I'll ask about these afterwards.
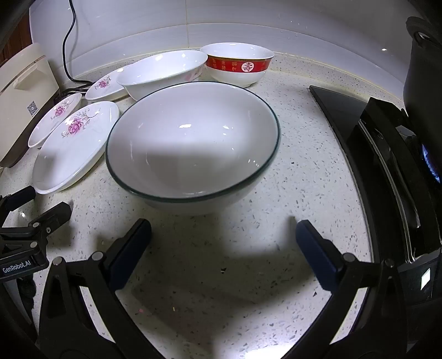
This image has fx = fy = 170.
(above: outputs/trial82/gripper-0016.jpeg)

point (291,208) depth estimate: 121 millimeters
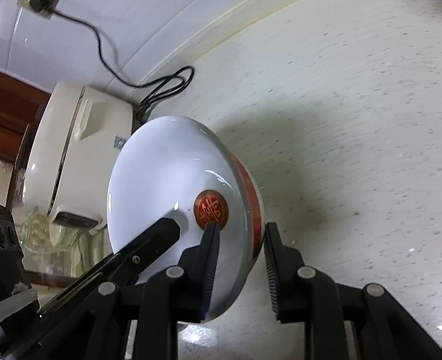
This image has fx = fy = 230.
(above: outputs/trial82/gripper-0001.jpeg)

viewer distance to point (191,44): 364 millimeters
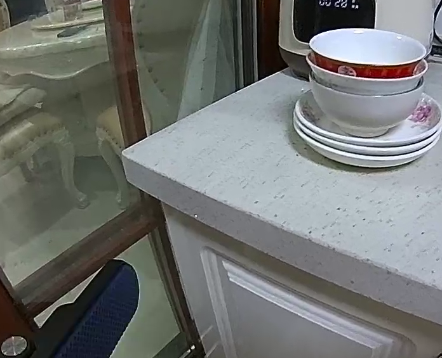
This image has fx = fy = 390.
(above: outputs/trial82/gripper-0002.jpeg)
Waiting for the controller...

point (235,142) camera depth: 403 millimeters
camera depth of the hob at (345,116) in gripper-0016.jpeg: 192 millimeters
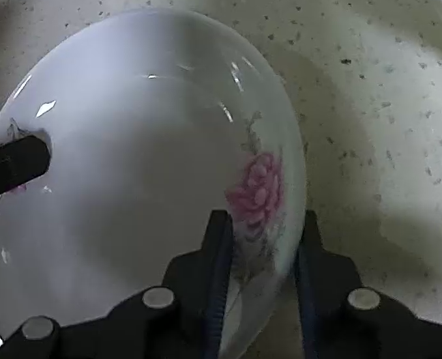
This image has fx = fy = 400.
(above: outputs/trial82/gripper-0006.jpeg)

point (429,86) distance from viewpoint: 129 millimeters
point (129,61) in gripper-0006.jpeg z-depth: 159 millimeters
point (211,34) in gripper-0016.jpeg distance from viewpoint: 243 millimeters
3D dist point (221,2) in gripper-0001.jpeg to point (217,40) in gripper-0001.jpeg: 73 millimeters
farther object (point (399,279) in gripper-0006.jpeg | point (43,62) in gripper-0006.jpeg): Point (43,62) in gripper-0006.jpeg
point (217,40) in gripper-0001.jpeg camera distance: 355 millimeters
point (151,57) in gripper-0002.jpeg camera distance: 588 millimeters
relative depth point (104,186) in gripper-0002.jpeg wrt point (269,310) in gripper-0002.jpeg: 196 millimeters
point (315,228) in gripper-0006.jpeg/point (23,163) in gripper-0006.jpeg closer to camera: Point (315,228) in gripper-0006.jpeg
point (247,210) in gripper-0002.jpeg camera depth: 307 millimeters
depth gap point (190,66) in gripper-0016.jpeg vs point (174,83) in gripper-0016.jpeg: 50 millimeters
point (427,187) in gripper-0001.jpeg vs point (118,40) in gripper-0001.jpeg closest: Point (427,187) in gripper-0001.jpeg
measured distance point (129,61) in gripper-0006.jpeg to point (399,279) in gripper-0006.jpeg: 132 millimeters
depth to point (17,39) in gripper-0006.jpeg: 225 millimeters
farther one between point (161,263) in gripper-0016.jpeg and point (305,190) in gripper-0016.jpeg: Point (305,190) in gripper-0016.jpeg
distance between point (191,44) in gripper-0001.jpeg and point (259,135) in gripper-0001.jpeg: 247 millimeters
